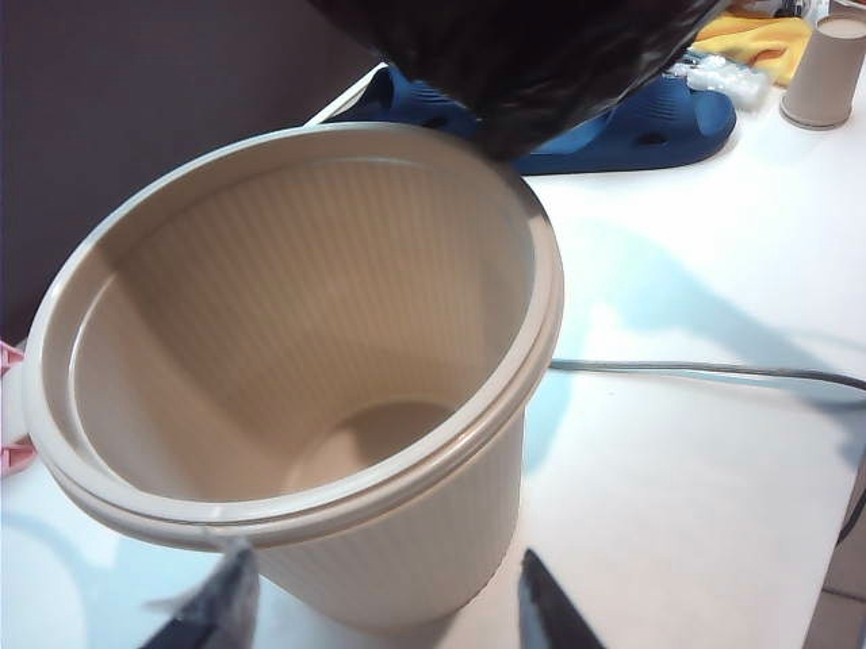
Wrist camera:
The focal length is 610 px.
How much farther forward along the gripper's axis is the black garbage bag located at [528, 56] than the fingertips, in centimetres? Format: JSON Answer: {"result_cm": 22.5}
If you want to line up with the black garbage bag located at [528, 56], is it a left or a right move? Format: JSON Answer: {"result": "right"}
